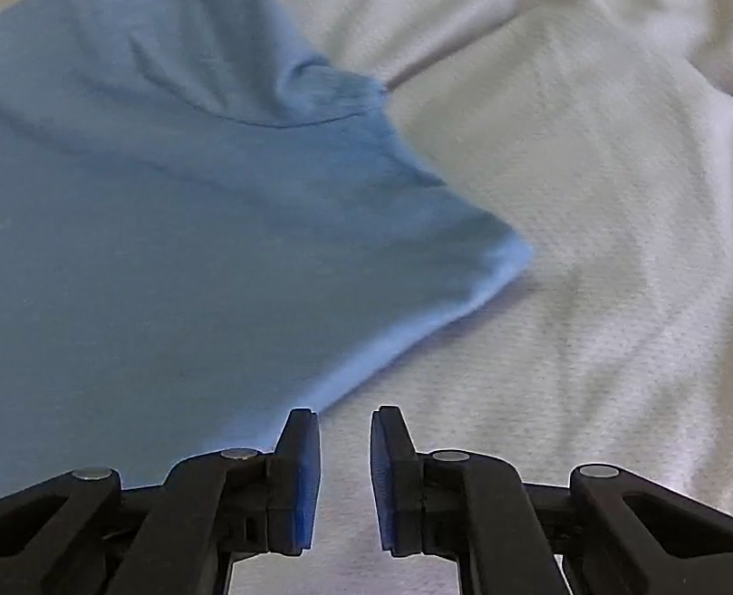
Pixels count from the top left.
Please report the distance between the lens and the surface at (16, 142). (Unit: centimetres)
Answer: Approx. 27.0 cm.
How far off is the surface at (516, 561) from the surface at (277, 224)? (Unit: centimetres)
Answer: Approx. 18.6 cm.
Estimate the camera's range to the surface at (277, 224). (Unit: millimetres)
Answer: Approx. 240 mm.
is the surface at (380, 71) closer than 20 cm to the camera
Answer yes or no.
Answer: No.
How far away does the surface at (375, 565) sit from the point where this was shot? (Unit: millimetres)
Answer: Approx. 188 mm.
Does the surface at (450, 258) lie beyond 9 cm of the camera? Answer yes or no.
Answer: Yes.
